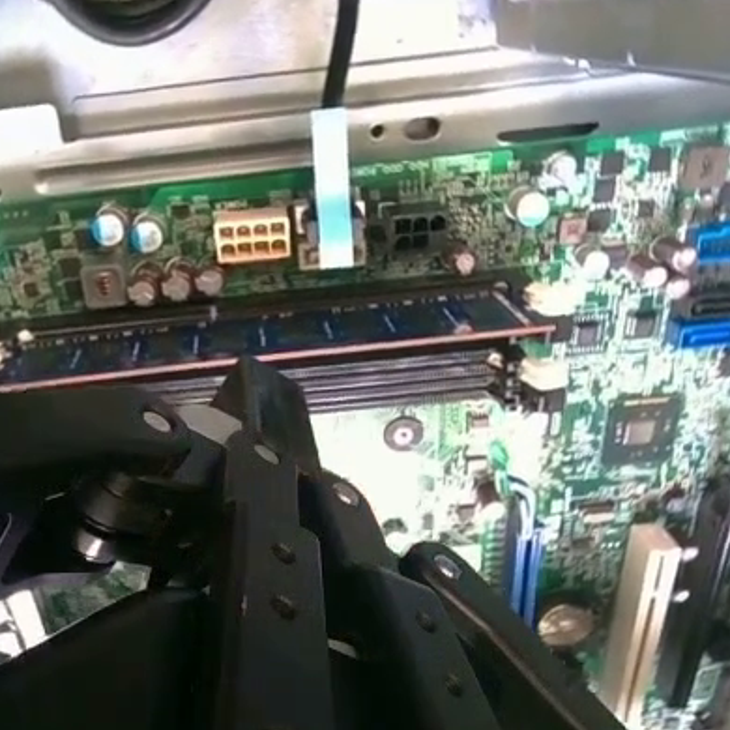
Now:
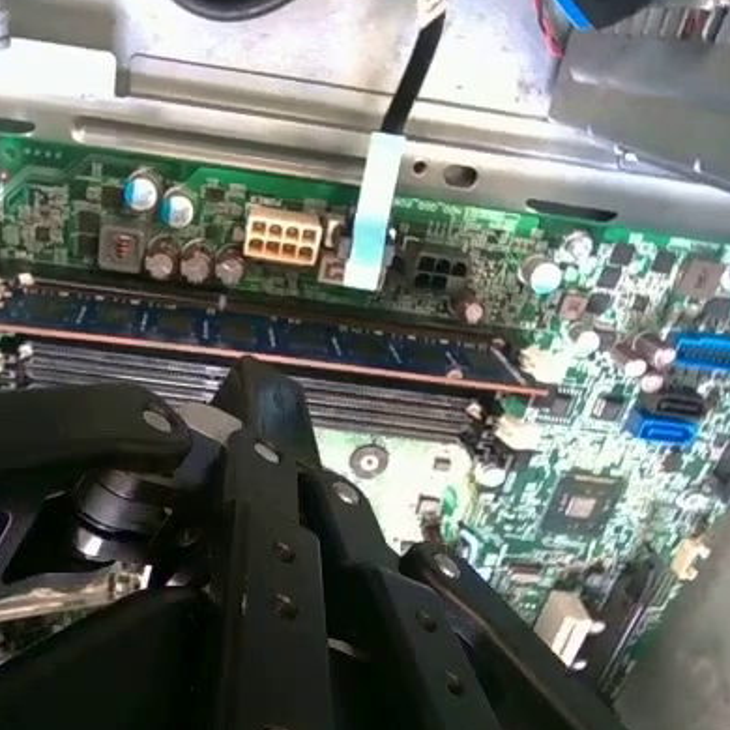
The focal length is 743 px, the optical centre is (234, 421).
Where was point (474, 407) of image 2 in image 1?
[494, 356]
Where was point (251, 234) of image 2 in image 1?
[221, 241]
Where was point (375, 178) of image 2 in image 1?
[325, 155]
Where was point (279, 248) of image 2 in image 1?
[252, 247]
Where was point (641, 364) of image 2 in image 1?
[660, 271]
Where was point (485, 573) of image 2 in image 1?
[553, 524]
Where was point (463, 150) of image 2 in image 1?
[419, 102]
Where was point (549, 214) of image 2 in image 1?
[523, 142]
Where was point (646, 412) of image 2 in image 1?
[682, 320]
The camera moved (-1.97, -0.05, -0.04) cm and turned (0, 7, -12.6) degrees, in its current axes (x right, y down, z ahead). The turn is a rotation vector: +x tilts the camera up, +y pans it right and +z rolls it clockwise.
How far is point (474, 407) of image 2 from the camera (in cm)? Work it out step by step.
Match in image 1: (494, 356)
Lens distortion: small
Corrected for the turn = (494, 356) rotated by (0, -7, 12.6) degrees = (404, 405)
Disparity in x = 404 - 474 = -70 px
Pixels from centre = 404 - 234 = 170 px
Depth = (focal length × move right - pixels from centre × move ahead) / disparity = (743 × (-1.97) - 170 × (-0.04)) / (-70) = (-1463.71 - (-6.8)) / (-70) = -1456.91 / (-70) = 20.8 cm
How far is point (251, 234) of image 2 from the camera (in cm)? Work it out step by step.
Match in image 1: (221, 241)
Lens distortion: small
Corrected for the turn = (221, 241) rotated by (0, -7, 12.6) degrees = (170, 231)
Disparity in x = 170 - 251 = -81 px
Pixels from centre = 170 - 234 = -64 px
Depth = (focal length × move right - pixels from centre × move ahead) / disparity = (743 × (-1.97) - (-64) × (-0.04)) / (-81) = (-1463.71 - 2.56) / (-81) = -1466.27 / (-81) = 18.1 cm
